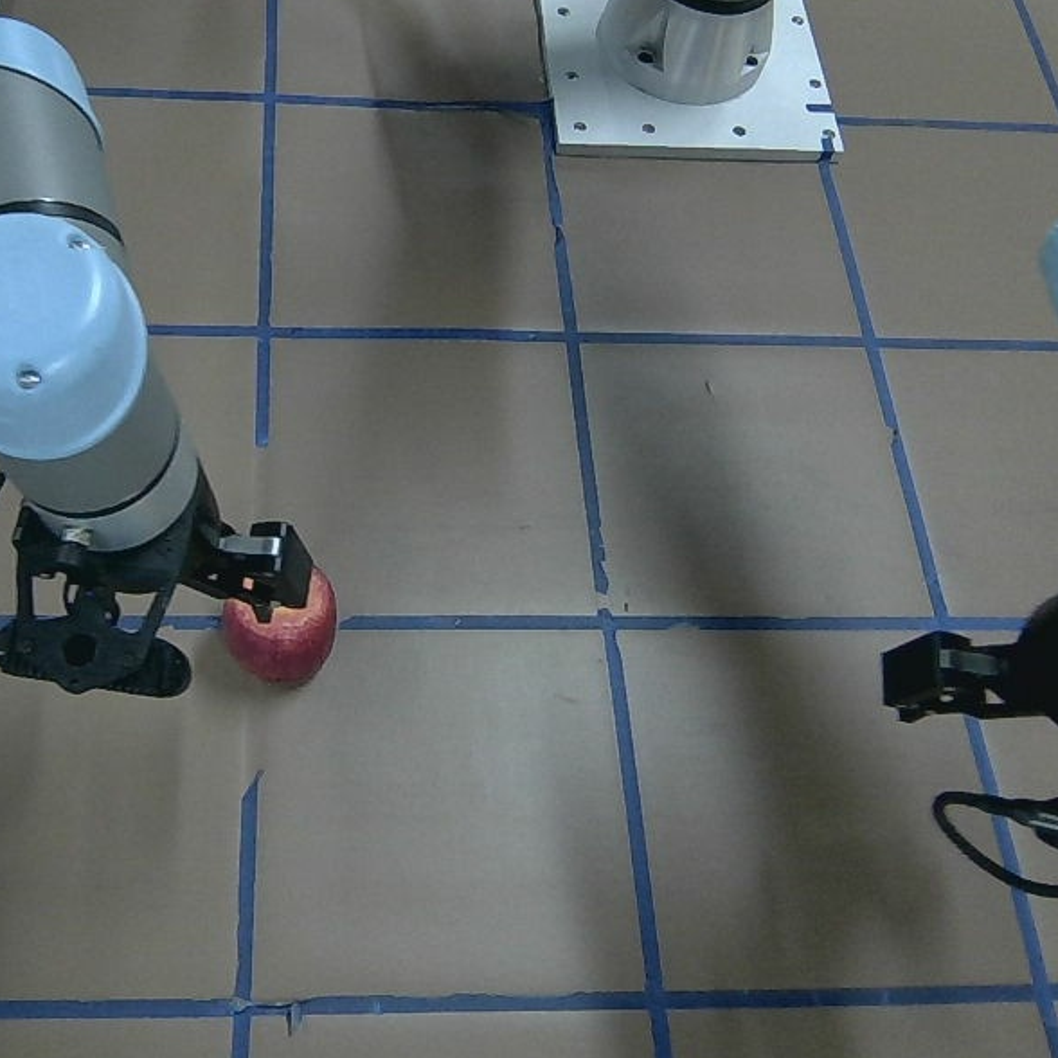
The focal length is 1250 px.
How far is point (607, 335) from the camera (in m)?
0.987
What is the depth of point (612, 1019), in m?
0.740
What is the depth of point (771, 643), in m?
0.864
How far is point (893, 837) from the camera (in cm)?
80.0
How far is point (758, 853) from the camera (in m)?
0.795
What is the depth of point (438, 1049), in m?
0.725
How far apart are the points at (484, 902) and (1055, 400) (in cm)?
60.1
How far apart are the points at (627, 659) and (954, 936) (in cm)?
25.4
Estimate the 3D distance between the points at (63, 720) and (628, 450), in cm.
44.6
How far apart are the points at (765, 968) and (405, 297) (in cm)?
53.5
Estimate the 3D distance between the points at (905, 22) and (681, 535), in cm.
60.4
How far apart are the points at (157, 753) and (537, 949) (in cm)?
26.4
